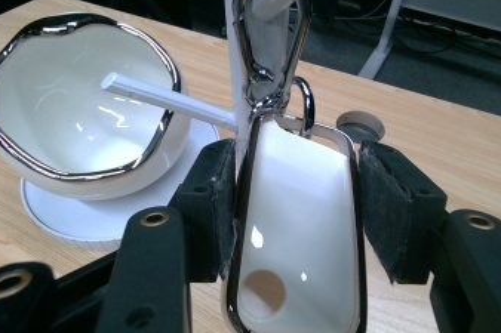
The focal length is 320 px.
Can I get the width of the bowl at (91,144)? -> ~13.2 cm
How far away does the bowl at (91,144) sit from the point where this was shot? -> ~26.8 cm
